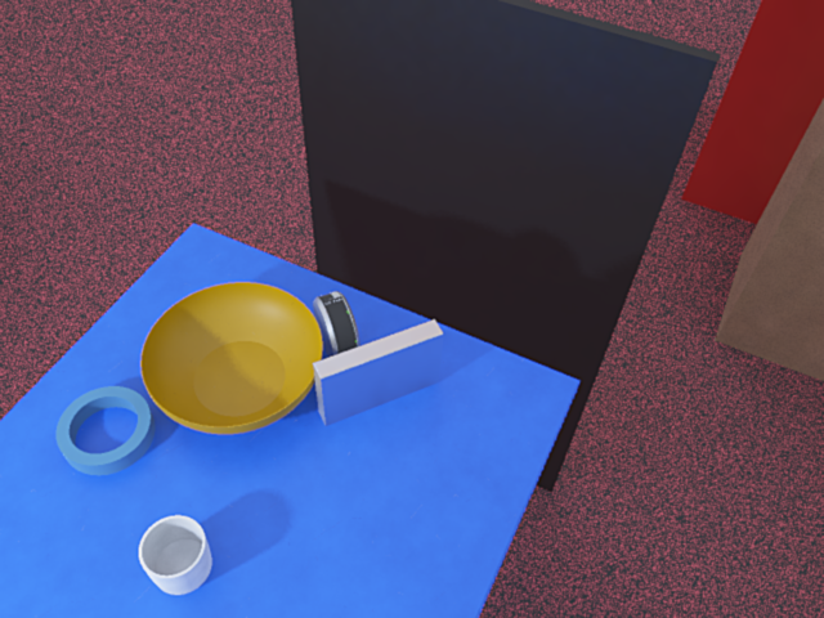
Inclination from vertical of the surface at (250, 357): 90 deg
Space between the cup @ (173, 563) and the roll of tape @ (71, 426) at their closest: 10.8 centimetres
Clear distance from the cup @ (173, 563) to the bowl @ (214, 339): 10.0 centimetres
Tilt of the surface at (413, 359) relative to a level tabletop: 90 deg
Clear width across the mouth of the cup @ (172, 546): 5.9 centimetres
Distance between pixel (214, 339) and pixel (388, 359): 25.2 centimetres
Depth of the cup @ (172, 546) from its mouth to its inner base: 5.0 centimetres
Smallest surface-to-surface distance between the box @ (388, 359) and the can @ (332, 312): 3.7 centimetres
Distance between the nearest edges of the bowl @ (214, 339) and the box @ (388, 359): 0.6 centimetres
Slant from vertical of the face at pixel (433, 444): 90 deg
